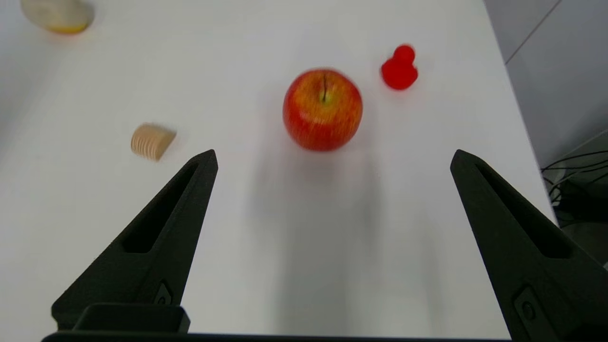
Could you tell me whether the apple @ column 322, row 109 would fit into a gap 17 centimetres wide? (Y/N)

Y

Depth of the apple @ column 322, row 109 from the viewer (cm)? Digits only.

28.3

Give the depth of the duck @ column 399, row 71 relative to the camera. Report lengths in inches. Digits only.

14.6

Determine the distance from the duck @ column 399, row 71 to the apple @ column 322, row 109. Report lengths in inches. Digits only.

5.7

